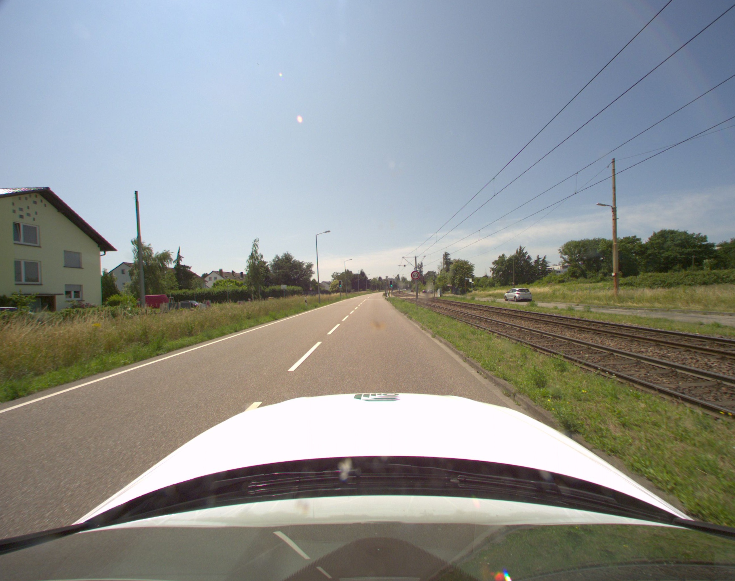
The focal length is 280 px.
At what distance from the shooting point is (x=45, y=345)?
20.3 feet

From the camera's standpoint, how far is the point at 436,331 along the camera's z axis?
8.76m

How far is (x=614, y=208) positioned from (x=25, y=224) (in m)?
44.4

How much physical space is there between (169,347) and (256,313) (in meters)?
8.97

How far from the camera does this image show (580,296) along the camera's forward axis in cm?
2495

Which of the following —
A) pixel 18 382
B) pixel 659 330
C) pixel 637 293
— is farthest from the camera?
pixel 637 293

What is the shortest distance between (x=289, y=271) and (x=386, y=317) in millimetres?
59628

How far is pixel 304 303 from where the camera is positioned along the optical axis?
1079 inches

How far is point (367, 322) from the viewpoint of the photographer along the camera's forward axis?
42.2 ft

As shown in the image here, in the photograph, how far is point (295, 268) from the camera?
238 feet

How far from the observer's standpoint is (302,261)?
74354 mm

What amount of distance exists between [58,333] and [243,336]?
172 inches

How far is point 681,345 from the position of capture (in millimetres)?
7248

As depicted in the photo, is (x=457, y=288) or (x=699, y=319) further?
(x=457, y=288)

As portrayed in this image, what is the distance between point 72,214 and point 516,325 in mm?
33234

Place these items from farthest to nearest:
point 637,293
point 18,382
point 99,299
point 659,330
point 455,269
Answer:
point 455,269 → point 99,299 → point 637,293 → point 659,330 → point 18,382

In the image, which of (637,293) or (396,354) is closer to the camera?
(396,354)

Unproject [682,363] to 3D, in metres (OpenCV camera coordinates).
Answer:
(6.14, 1.45, 5.45)

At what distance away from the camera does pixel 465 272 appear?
60.3 metres

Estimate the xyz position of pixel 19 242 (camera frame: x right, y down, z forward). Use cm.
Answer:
(-2479, -322, 1933)

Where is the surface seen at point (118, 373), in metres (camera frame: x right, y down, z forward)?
(-4.95, 1.63, 5.36)

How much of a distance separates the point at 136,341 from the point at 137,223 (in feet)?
66.9

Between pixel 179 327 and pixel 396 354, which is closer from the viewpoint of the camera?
pixel 396 354
